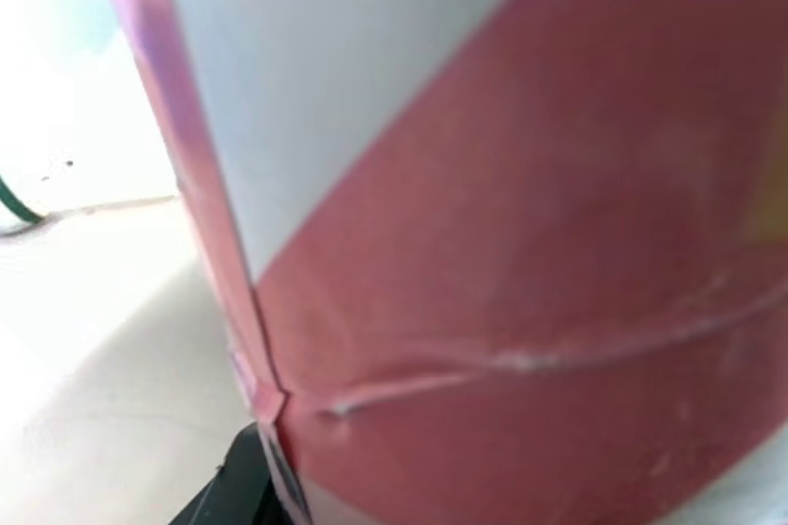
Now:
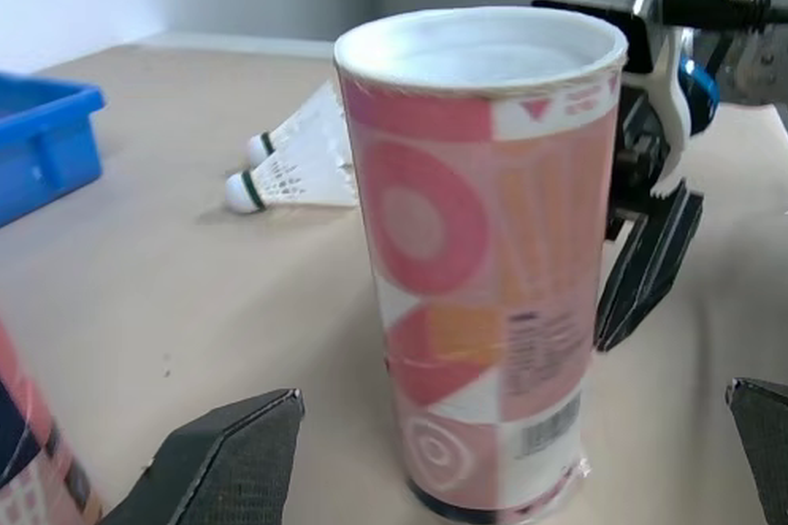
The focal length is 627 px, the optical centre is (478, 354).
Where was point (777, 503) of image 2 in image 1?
on the gripper
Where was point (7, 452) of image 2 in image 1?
out of view
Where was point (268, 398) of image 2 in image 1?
on the gripper
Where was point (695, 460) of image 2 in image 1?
out of view
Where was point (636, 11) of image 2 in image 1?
out of view
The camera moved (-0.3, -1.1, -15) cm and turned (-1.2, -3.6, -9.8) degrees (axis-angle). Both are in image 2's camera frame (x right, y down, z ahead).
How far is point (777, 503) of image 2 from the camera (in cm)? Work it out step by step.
In image 1: it moves with the camera, so can't triangulate
Depth ≈ 8.9 cm
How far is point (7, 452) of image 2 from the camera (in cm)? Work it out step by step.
In image 1: out of view, so can't triangulate
Depth ≈ 15.9 cm
